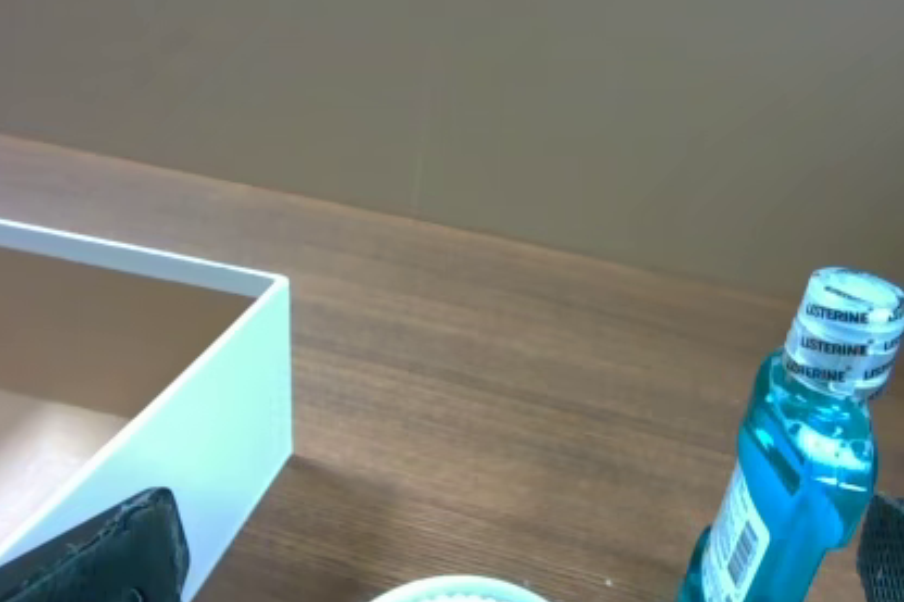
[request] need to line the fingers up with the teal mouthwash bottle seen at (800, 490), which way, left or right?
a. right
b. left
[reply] a
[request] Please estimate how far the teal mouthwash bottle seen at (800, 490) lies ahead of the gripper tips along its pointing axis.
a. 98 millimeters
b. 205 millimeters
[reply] a
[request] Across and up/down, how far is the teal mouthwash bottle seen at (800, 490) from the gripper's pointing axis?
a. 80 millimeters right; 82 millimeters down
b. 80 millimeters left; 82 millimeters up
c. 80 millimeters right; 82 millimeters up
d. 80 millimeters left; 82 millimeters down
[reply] a
